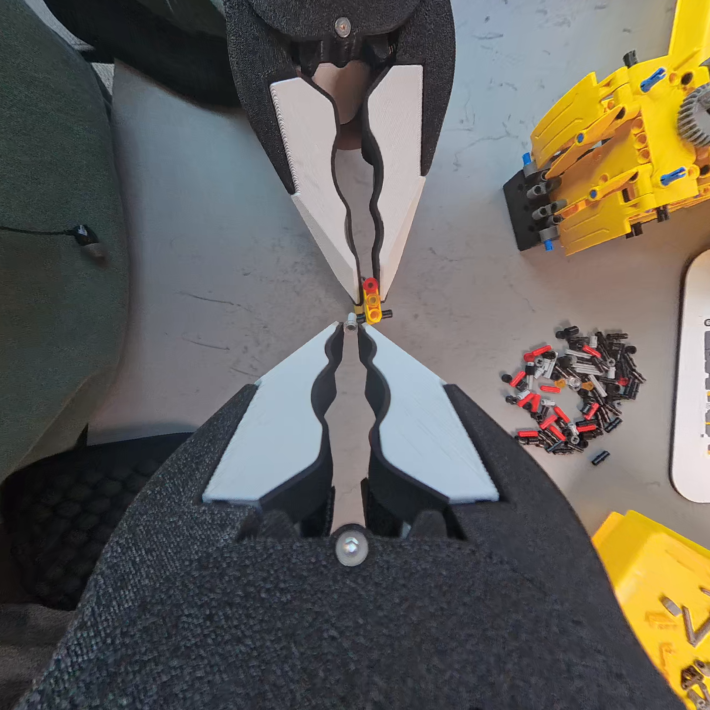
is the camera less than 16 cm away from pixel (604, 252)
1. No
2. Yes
1
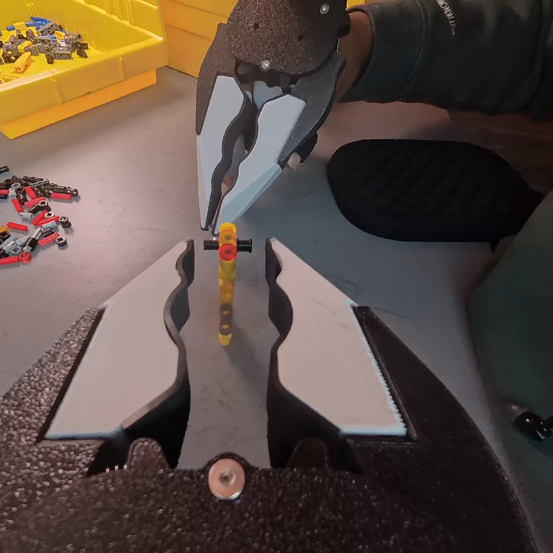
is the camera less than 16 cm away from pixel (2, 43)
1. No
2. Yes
1
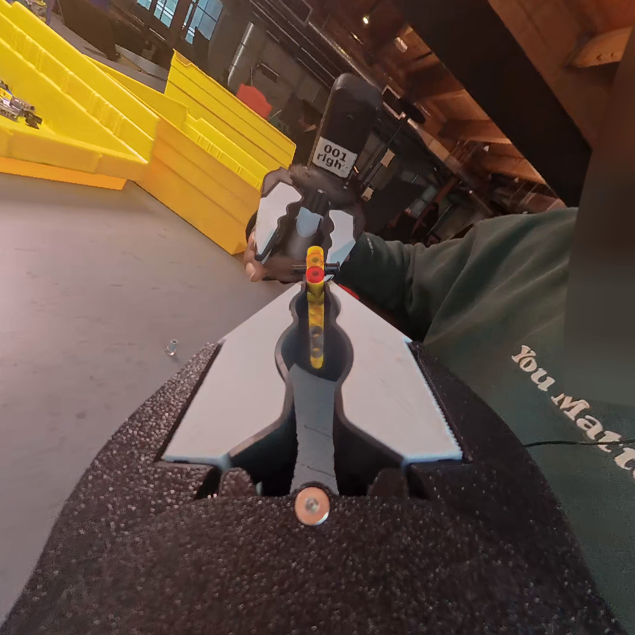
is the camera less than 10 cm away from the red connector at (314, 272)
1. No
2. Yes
1
